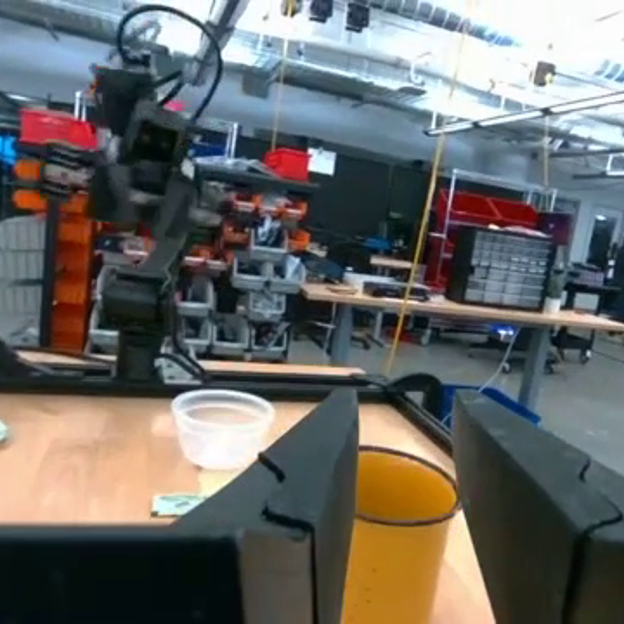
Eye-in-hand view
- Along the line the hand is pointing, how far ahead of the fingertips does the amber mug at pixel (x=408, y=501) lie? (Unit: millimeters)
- Still 251 mm.
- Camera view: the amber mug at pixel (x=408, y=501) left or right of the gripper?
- It's right for the amber mug at pixel (x=408, y=501).
